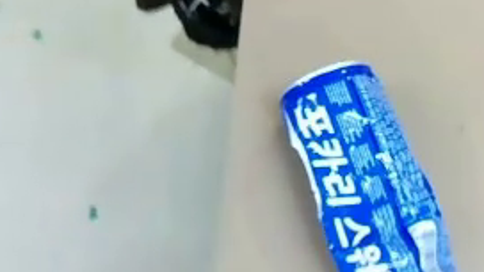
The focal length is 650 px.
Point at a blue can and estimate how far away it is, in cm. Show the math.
Pixel: (374, 203)
Endpoints: (321, 221), (430, 182)
Span in the image = √((430 − 321)² + (221 − 182)²) = 116 px
Physical span ≈ 5.6 cm
Depth = focal length × physical span ÷ span in the image = 650 × 5.6 ÷ 116 = 31.4 cm
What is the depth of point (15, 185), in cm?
122.7
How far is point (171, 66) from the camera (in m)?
1.244
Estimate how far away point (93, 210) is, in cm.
121.4
